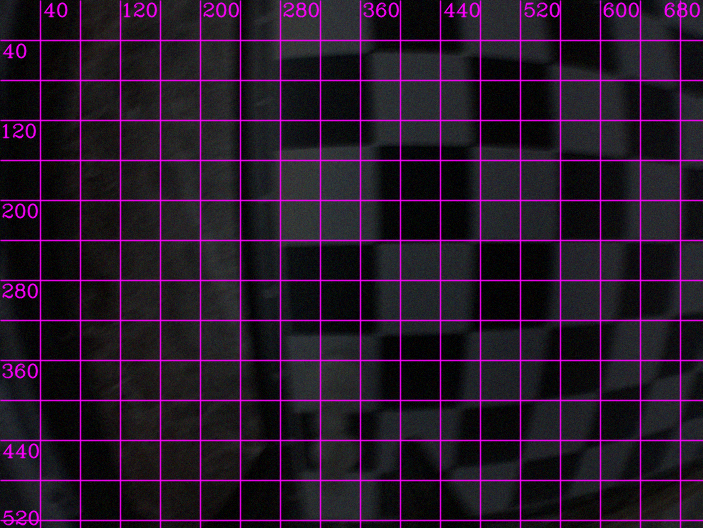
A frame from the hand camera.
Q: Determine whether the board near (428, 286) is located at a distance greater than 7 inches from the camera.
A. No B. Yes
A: A
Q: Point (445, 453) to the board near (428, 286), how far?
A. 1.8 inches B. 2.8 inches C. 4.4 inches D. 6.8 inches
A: B
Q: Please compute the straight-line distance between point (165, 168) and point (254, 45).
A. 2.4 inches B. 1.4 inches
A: A
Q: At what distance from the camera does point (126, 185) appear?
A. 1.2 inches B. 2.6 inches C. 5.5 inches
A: C
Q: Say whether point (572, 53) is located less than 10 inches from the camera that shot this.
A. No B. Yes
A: B
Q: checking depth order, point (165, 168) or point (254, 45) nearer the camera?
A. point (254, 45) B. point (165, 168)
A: A
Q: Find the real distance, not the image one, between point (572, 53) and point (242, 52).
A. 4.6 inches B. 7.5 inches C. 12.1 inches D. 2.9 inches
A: A
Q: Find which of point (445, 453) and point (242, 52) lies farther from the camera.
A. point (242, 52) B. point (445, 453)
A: B
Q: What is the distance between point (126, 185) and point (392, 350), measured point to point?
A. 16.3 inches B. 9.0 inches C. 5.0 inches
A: C
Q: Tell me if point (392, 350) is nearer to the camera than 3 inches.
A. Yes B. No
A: B
